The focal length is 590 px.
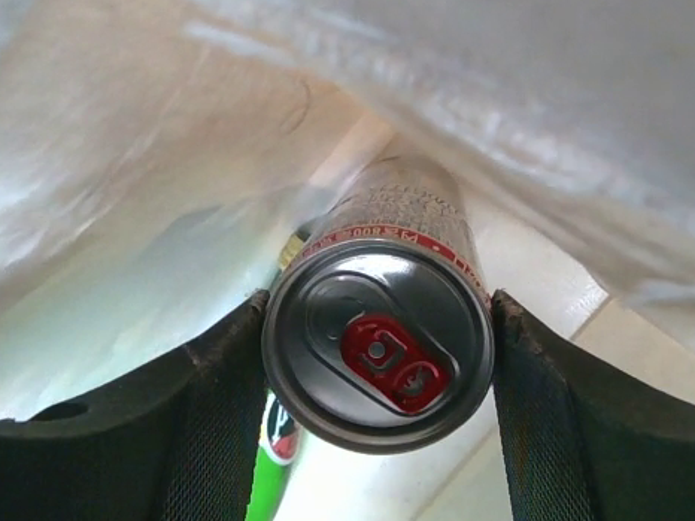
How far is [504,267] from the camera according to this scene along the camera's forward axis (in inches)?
10.24

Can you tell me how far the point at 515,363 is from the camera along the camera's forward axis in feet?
0.37

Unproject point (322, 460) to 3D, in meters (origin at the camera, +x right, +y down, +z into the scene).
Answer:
(-0.011, 0.096, 0.290)

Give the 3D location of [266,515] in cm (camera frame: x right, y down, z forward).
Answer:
(-3.5, 11.0, 26.0)

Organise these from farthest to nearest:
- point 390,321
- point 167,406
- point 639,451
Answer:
point 390,321, point 167,406, point 639,451

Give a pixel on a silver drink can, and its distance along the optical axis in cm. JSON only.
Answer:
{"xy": [378, 350], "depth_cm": 12.5}

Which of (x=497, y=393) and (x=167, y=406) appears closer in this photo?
(x=167, y=406)

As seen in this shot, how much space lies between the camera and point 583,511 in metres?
0.07

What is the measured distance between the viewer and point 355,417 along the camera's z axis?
0.13 m

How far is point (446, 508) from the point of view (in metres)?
0.26

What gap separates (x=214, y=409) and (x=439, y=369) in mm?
49

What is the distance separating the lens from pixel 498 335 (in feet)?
0.42

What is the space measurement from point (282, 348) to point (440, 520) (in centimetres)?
16.8

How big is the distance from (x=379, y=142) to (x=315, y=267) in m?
0.12

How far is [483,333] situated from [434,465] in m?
0.18

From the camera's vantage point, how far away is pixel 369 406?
0.13 metres

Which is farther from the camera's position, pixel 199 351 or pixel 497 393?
pixel 497 393

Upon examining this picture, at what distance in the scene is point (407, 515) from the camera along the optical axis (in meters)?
0.28
